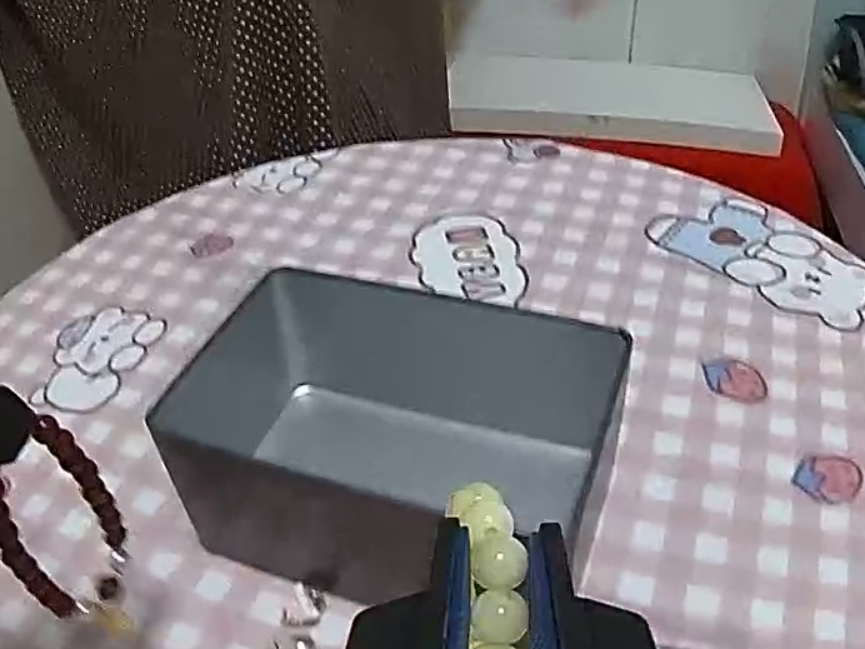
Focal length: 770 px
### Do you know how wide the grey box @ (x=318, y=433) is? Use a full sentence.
The width across the grey box @ (x=318, y=433) works out to 11.4 cm.

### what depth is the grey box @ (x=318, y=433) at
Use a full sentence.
The grey box @ (x=318, y=433) has a depth from the camera of 31.8 cm.

